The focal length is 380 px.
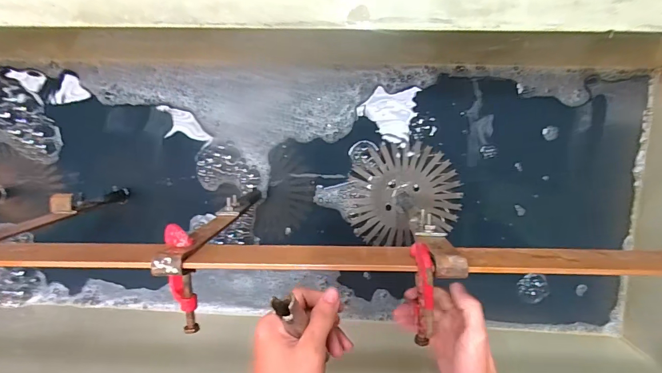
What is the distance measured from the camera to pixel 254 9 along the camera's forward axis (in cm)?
45.9

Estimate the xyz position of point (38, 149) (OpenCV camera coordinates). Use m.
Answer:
(-0.563, -0.072, 0.723)

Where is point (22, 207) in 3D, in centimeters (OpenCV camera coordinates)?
(-63.6, 4.4, 77.4)

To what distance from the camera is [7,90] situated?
718 millimetres

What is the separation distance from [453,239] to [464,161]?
0.152 m

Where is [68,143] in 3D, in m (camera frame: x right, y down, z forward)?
(-0.517, -0.085, 0.740)

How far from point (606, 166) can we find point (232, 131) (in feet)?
2.367

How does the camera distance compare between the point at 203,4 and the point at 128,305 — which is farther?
the point at 128,305

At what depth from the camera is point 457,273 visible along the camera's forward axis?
355mm

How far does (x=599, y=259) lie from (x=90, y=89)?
0.835 metres

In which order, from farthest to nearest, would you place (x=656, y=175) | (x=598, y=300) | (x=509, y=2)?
(x=598, y=300) > (x=656, y=175) > (x=509, y=2)

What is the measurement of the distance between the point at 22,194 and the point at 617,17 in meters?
1.031

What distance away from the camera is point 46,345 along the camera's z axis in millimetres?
761

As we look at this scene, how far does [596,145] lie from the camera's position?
0.758 meters

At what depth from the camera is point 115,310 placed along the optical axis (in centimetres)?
75.4

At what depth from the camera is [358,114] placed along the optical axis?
2.219 feet

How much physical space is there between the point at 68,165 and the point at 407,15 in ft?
2.350

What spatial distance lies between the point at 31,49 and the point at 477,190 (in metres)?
0.868

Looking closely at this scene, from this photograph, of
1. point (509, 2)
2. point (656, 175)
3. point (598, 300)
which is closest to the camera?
point (509, 2)

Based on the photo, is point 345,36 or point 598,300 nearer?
point 345,36

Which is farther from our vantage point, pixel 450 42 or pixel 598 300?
pixel 598 300

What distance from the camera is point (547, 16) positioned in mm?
428

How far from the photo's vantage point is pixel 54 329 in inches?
29.58
